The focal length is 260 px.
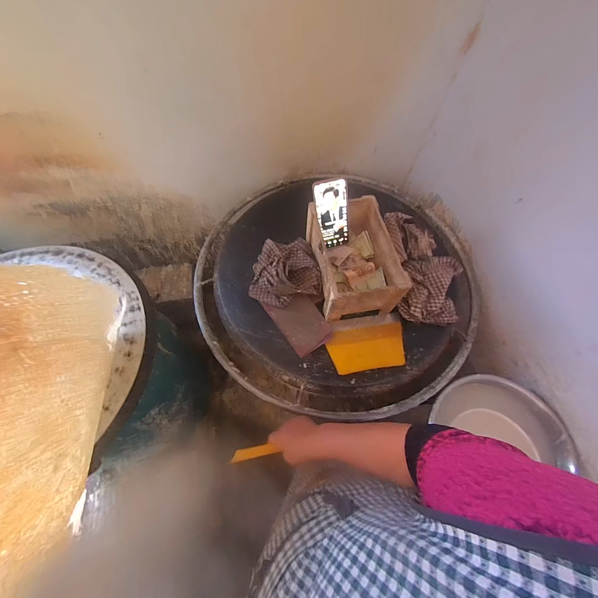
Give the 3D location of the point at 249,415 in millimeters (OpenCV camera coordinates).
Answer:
(-238, 558, 1245)

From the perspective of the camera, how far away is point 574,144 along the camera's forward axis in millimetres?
423

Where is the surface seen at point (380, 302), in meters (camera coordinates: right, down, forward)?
(0.180, 0.007, 0.578)

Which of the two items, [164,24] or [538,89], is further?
[164,24]

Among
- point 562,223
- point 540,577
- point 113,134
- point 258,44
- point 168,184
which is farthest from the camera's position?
point 168,184

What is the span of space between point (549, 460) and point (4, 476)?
3.073 feet

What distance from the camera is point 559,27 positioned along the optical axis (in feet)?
1.476

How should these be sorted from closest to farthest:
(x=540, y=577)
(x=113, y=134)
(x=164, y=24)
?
(x=540, y=577), (x=164, y=24), (x=113, y=134)

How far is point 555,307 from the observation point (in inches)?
21.90

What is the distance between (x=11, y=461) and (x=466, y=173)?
1.063 metres

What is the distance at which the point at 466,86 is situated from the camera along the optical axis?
2.181 ft

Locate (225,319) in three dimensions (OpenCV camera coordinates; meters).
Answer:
(-0.179, 0.051, 0.636)

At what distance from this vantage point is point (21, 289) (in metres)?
0.382

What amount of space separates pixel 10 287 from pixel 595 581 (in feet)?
2.030

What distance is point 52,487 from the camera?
0.354m

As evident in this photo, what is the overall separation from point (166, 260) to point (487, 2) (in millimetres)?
1290

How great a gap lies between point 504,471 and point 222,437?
48.05 inches

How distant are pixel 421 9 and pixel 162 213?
3.111ft

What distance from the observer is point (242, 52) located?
636 mm

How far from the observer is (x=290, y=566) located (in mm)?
282

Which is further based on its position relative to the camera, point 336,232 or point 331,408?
point 331,408

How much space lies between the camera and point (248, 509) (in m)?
1.101

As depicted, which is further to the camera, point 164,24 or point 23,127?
point 23,127
